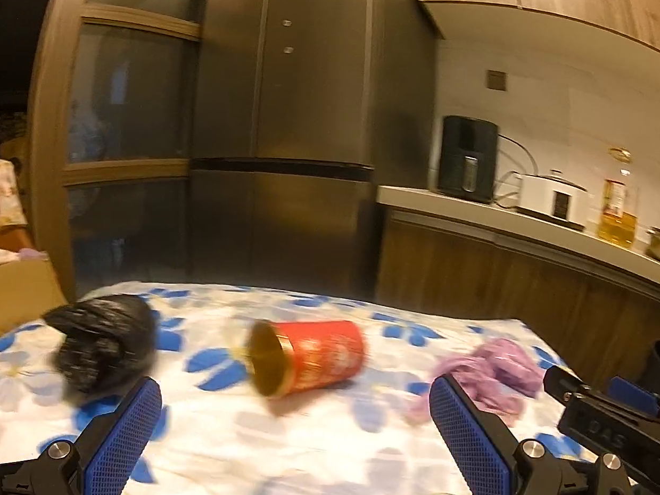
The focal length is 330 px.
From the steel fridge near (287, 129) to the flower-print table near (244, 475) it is 890 mm.
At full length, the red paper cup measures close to 102 mm.
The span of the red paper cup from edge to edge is 51 mm.
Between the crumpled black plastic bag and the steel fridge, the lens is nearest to the crumpled black plastic bag.
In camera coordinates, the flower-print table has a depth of 182 mm.
